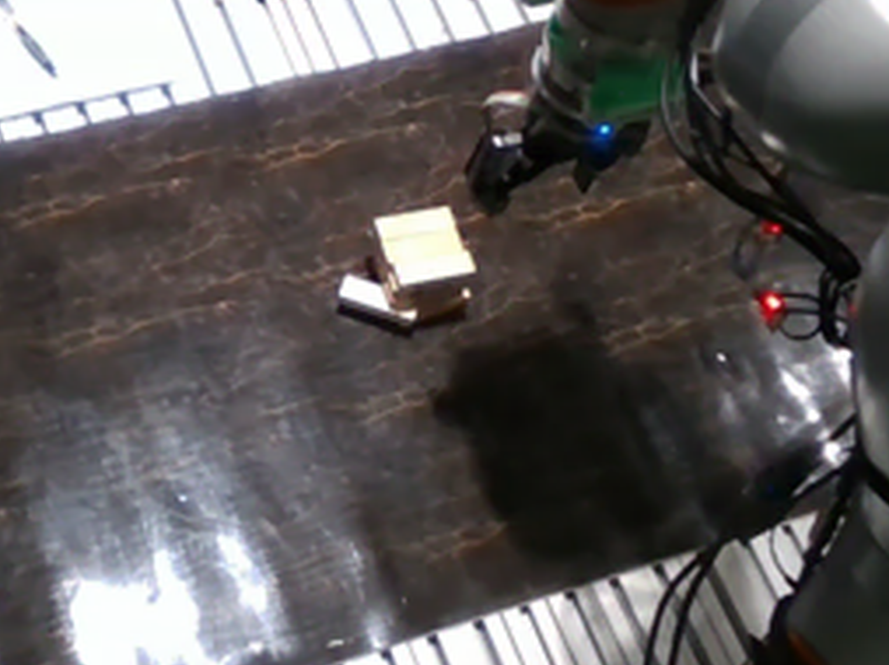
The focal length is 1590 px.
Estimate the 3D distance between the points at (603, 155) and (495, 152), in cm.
10.5
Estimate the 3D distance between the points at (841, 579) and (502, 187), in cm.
47.9
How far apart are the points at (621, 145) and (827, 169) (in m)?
0.453
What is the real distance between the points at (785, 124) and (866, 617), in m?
0.280
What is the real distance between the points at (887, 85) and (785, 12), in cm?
7.1
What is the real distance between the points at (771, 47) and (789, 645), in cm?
35.1
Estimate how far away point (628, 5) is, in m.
1.044
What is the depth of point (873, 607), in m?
0.887
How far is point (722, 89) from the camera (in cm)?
90.8
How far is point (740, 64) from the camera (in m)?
0.881
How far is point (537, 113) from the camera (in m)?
1.217
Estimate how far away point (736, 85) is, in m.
0.889
